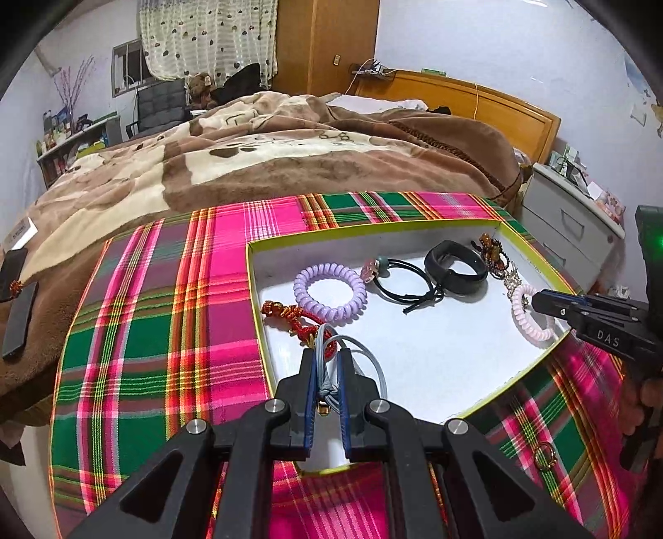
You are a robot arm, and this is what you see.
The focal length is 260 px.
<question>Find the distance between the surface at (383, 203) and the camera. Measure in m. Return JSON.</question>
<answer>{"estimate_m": 0.299}</answer>
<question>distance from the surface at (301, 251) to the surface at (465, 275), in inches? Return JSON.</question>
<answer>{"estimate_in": 5.2}</answer>
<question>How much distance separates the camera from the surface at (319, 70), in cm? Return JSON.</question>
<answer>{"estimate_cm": 131.0}</answer>
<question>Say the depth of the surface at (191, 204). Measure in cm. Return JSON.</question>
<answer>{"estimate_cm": 39.0}</answer>
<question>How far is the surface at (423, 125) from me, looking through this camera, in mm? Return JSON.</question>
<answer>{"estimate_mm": 740}</answer>
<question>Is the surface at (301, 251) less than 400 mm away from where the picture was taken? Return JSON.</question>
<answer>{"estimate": true}</answer>
